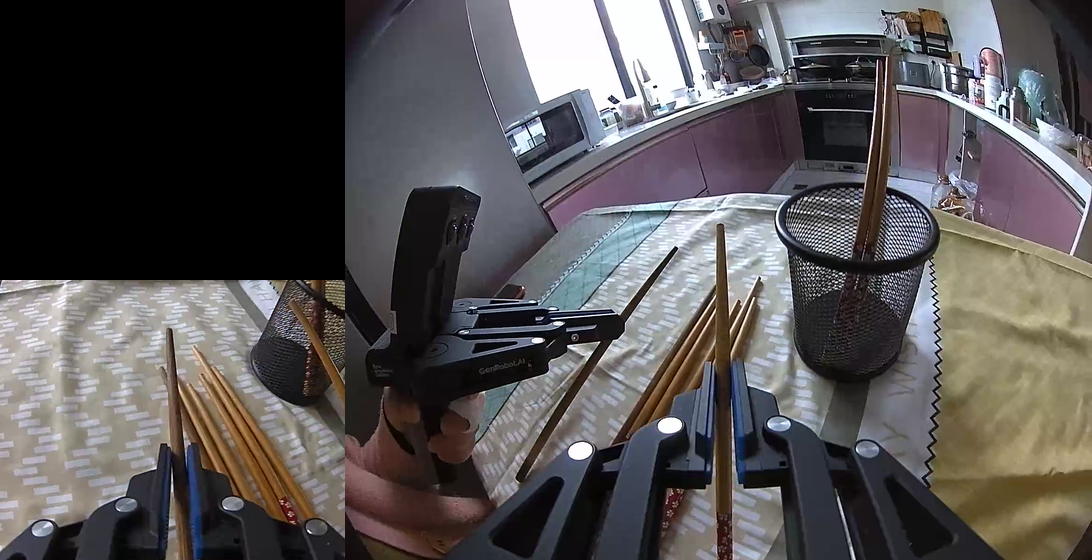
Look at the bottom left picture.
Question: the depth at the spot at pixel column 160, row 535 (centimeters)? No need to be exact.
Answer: roughly 8 cm

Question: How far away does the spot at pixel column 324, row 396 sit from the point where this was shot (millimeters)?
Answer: roughly 233 mm

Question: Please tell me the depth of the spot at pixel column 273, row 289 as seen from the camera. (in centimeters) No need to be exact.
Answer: roughly 32 cm

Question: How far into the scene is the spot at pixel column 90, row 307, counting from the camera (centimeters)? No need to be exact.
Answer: roughly 24 cm

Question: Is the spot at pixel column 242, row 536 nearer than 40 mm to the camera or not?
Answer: no

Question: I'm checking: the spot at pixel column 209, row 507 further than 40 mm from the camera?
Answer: yes

